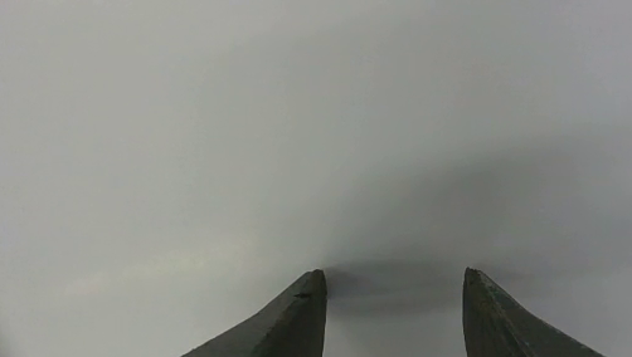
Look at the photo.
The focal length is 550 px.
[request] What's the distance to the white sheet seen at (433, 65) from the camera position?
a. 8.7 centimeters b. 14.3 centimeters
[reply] b. 14.3 centimeters
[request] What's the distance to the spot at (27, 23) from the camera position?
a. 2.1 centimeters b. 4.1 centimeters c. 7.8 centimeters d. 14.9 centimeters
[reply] d. 14.9 centimeters
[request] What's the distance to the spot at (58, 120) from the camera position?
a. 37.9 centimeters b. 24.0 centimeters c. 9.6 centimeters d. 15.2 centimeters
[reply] d. 15.2 centimeters
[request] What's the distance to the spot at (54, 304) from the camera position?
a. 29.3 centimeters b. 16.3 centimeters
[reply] b. 16.3 centimeters
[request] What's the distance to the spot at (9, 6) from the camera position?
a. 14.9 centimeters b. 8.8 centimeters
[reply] a. 14.9 centimeters
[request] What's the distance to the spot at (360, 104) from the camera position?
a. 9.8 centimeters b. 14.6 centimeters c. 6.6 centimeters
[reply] b. 14.6 centimeters
